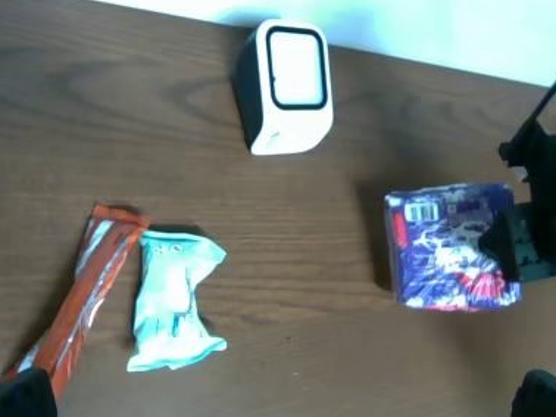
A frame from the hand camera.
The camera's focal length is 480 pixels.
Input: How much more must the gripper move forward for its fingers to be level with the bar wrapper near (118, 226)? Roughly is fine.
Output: about 0.30m
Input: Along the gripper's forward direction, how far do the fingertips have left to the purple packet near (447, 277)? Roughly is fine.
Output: about 0.33m
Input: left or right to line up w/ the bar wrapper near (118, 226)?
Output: left
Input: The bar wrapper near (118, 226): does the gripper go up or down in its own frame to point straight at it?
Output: down
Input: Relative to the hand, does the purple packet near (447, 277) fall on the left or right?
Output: right
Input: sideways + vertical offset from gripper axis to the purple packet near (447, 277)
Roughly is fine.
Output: right: 0.16m / down: 0.18m
